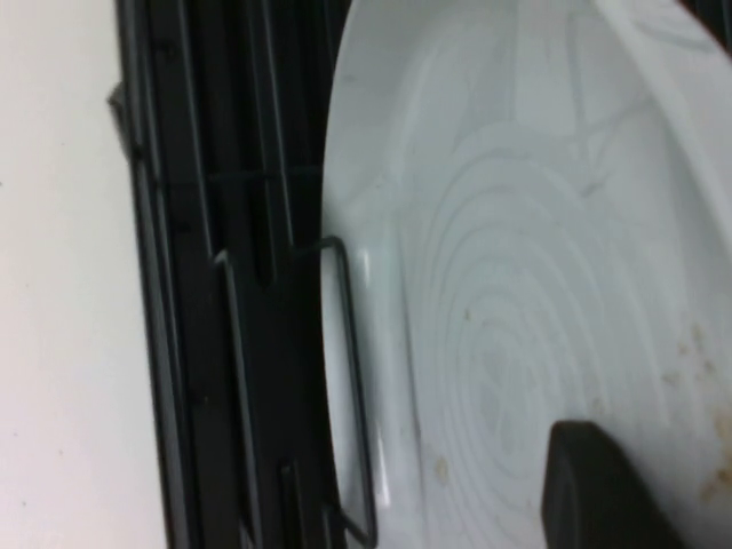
- range to point (126, 207): 27cm
